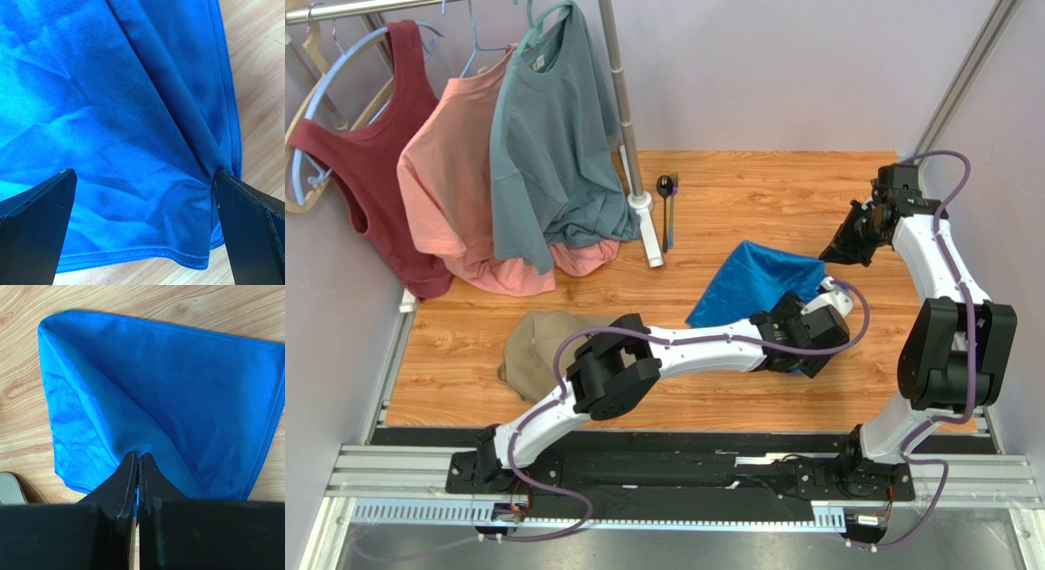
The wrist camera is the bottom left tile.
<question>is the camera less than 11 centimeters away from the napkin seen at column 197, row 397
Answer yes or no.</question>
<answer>No</answer>
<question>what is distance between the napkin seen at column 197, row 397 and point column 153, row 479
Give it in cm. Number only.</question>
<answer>15.6</answer>
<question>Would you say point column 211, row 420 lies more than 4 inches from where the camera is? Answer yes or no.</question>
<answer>Yes</answer>
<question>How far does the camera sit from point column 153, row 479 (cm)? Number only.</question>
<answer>9.8</answer>
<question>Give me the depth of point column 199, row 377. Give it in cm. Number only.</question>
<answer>23.0</answer>
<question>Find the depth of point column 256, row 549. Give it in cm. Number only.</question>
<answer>3.1</answer>
